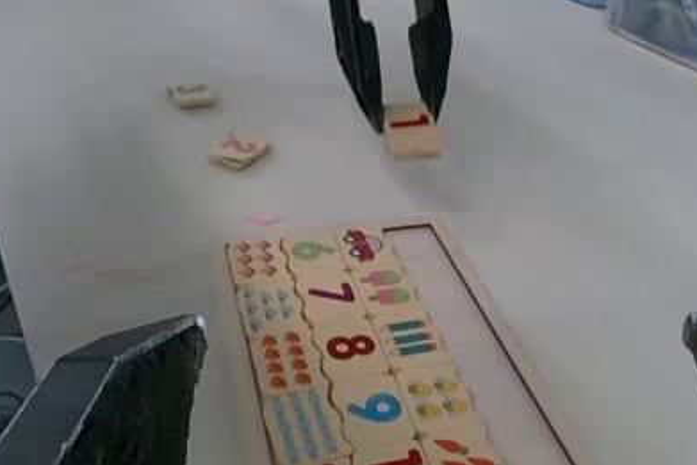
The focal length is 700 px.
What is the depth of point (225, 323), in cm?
31.9
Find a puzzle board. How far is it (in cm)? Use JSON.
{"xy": [314, 408], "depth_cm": 27.8}
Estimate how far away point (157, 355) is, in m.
0.086
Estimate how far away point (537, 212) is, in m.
0.406
